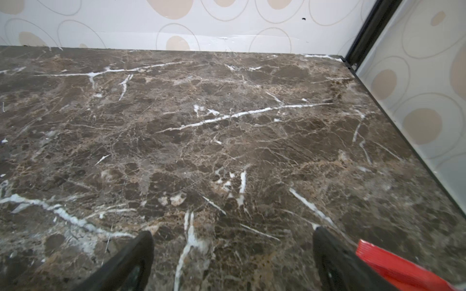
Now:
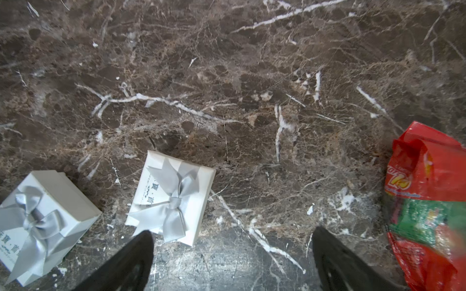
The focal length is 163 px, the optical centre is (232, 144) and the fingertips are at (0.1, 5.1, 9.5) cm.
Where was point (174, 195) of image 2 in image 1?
out of view
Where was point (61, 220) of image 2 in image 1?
out of view
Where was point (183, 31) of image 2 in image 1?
[106, 131]
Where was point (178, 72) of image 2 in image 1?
[79, 170]
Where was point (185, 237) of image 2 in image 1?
out of view
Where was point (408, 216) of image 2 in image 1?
out of view
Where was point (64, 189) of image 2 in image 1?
out of view
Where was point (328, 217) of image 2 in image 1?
out of view
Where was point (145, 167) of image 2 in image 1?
out of view
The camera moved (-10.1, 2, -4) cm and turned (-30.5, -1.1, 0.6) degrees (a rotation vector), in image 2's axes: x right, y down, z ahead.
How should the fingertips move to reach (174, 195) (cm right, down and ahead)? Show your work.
Same point in image 1: out of view, so can't triangulate
Depth ~ 16.3 cm
Right of the camera ~ -5.8 cm
Down from the camera ~ 4.8 cm
Offset = (right, down, depth) - fingertips = (-5.8, 4.8, 16.3) - (0.1, 5.1, 9.5) = (-5.9, -0.3, 6.8) cm
Between the fingers? no
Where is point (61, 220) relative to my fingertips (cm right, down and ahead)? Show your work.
Same point in image 1: out of view, so can't triangulate
Depth ~ 16.3 cm
Right of the camera ~ -17.2 cm
Down from the camera ~ 7.1 cm
Offset = (right, down, depth) - fingertips = (-17.2, 7.1, 16.3) - (0.1, 5.1, 9.5) = (-17.3, 2.0, 6.8) cm
Between the fingers? no
